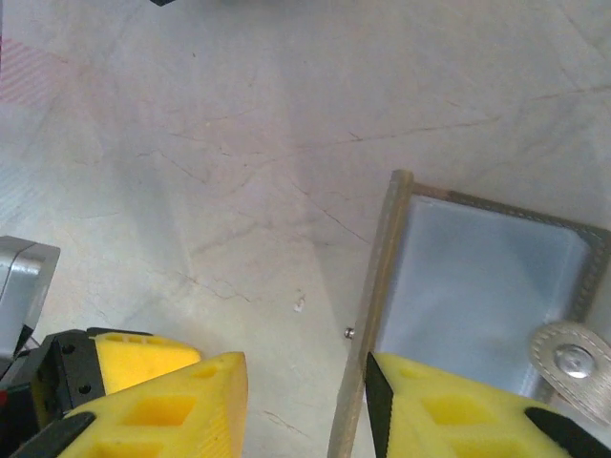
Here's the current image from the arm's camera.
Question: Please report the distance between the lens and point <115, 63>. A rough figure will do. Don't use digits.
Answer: thirty-one centimetres

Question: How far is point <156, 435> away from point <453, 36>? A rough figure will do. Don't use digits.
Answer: seventeen centimetres

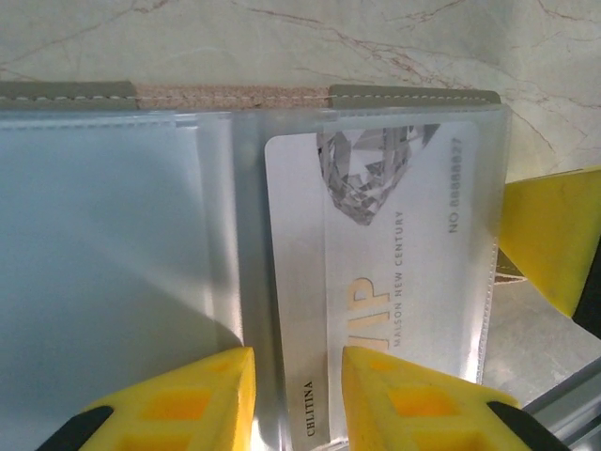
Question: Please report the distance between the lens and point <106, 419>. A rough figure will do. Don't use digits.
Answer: six centimetres

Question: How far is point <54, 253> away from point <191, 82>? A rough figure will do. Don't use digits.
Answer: four centimetres

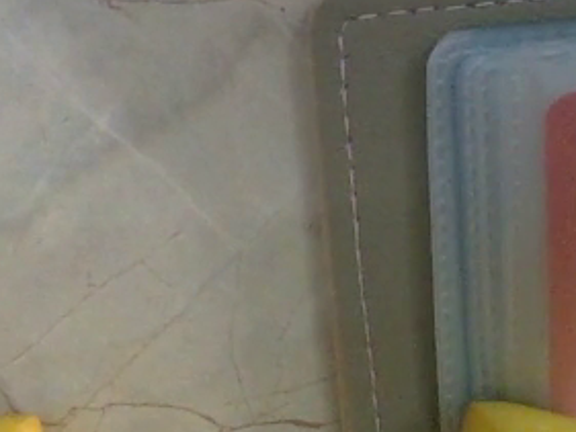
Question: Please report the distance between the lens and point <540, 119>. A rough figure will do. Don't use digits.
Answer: nine centimetres

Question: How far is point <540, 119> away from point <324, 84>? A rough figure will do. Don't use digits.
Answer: two centimetres

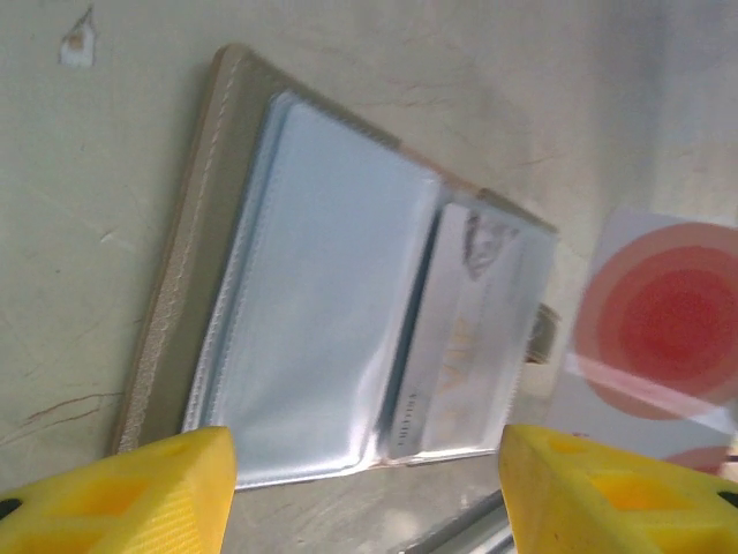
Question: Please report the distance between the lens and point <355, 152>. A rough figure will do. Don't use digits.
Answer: twelve centimetres

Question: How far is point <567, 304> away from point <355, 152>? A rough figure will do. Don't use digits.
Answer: seventeen centimetres

